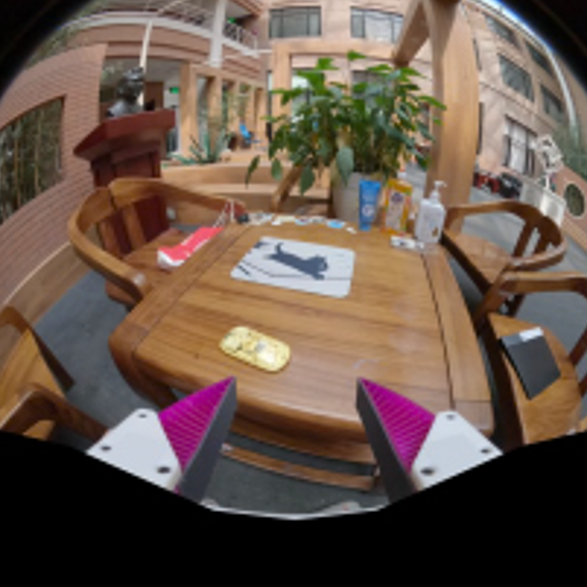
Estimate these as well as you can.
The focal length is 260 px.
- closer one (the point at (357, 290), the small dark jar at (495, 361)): No small dark jar in this image
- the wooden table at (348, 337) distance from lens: 16 inches
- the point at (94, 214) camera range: 31 inches
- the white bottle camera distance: 27 inches
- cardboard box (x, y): Can't see any cardboard box
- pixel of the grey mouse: Not found
